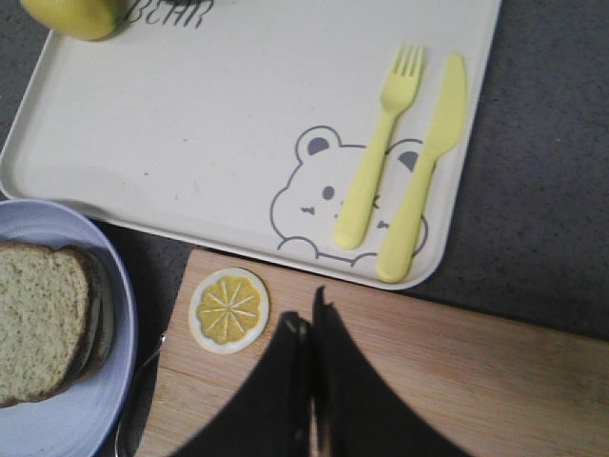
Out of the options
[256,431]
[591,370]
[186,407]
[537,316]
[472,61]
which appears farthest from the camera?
[472,61]

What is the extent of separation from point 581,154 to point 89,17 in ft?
1.274

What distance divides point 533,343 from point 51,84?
17.09 inches

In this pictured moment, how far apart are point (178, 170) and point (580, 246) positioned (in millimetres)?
291

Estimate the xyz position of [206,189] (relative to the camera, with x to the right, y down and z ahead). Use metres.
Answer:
(-0.074, -0.021, 0.365)

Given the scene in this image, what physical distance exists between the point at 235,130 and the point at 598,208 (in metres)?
0.260

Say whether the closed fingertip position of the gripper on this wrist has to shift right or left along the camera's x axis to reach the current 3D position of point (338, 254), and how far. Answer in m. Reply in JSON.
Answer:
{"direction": "right", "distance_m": 0.023}

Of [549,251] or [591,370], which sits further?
[549,251]

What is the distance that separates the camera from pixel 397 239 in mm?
318

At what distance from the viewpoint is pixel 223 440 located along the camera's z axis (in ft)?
0.214

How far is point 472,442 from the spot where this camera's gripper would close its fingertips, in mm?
208

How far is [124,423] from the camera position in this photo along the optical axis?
333 mm

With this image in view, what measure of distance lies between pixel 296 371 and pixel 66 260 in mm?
293

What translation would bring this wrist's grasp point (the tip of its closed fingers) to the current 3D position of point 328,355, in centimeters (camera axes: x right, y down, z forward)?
(0.2, -0.6, -2.7)

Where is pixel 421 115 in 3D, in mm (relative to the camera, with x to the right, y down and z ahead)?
(87, -74, 342)

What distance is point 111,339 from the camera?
35.5 centimetres

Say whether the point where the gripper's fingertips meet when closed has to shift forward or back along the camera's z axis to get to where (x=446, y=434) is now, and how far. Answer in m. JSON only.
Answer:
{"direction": "forward", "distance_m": 0.161}

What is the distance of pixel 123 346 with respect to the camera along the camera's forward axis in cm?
35.0

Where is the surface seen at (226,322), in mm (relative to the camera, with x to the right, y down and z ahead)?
(-50, 71, 318)

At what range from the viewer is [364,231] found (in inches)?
12.86

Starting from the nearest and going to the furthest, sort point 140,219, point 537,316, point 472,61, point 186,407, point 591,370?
point 591,370 < point 537,316 < point 186,407 < point 472,61 < point 140,219

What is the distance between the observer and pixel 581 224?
0.304 meters

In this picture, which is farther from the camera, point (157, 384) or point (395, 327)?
point (157, 384)

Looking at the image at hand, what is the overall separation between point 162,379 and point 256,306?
0.084 metres

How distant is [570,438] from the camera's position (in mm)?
263

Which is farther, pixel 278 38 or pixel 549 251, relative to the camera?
pixel 278 38

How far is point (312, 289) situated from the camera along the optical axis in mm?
314
